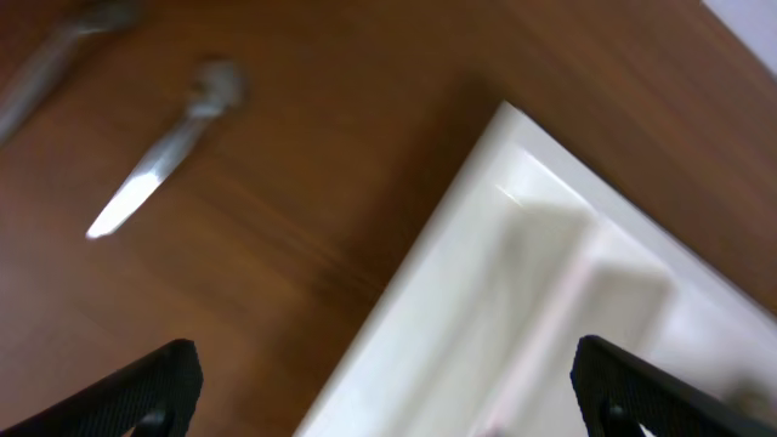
The metal spoon seen at (220, 90) lies roughly 23.7 cm from the fingertips.
